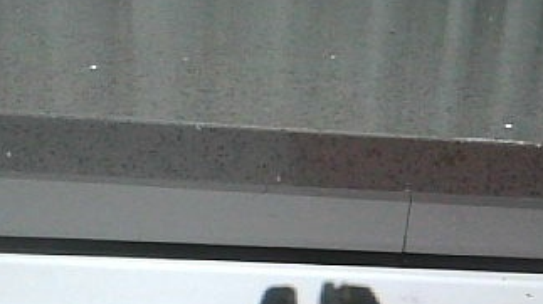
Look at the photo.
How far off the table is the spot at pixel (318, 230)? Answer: approx. 0.8 in
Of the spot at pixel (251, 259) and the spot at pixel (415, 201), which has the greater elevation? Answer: the spot at pixel (415, 201)
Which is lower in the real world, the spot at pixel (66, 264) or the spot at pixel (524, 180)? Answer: the spot at pixel (66, 264)
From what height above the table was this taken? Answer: approx. 10.4 in
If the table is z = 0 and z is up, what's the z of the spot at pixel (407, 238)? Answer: approx. 0.7 in
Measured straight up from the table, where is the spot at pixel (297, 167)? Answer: approx. 2.8 in
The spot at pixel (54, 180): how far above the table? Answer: approx. 2.0 in
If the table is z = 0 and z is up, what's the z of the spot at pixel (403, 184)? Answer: approx. 2.5 in
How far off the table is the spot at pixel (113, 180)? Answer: approx. 2.1 in
